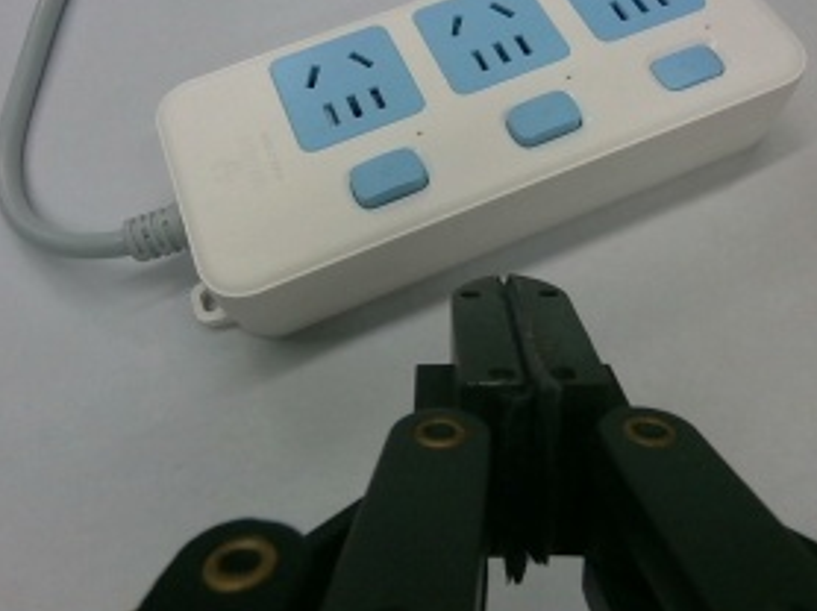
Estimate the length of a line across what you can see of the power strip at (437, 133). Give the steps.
Actual span ≈ 16.5 cm
Edge pixels: (186, 225), (772, 13)
Span in the image = sqrt((772 - 186)^2 + (225 - 13)^2) = 623 px
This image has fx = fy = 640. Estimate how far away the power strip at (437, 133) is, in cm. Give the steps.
Distance from the camera = focal length * actual span / span in the image = 640 * 16.5 / 623 = 17.0 cm
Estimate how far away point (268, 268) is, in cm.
14.7
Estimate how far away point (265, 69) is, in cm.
17.3
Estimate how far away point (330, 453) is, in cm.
15.8
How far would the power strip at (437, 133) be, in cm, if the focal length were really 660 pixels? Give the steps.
Distance from the camera = focal length * actual span / span in the image = 660 * 16.5 / 623 = 17.5 cm
